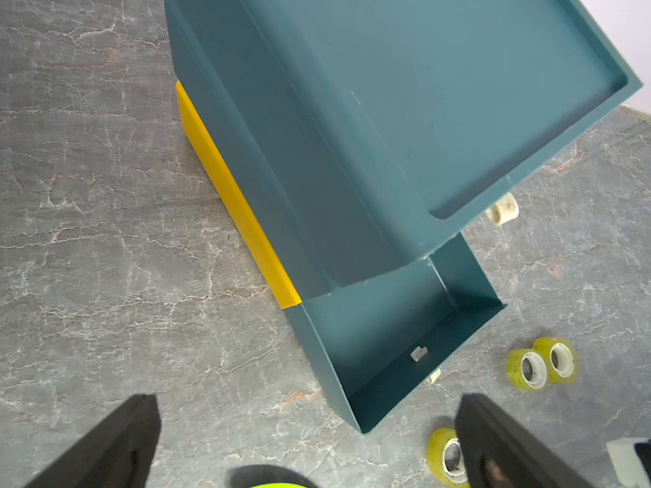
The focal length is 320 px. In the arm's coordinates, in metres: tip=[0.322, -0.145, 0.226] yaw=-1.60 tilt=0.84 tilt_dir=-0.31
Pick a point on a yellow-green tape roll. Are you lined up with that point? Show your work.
Yellow-green tape roll: pixel (557, 351)
Going straight down, the gripper lands at: (233, 367)
Offset right in the image ~ 0.381 m
Offset up in the image ~ 0.011 m
Image right, in the arm's axes = (cos(yaw), sin(yaw)) = (cos(-1.60), sin(-1.60)) = (-0.029, -1.000)
Image up, in the arm's axes = (-sin(yaw), cos(yaw)) = (1.000, -0.029)
Move = offset right * image right + offset up * image up = 0.381 * (-0.029, -1.000) + 0.011 * (1.000, -0.029) = (0.000, -0.381) m
Goal = tip + move = (0.322, -0.145) + (0.000, -0.381) = (0.322, -0.526) m
Distance to move = sqrt(0.000**2 + (-0.381)**2) = 0.381 m
Lined up (within 0.02 m)? 0.381 >= 0.02, so no
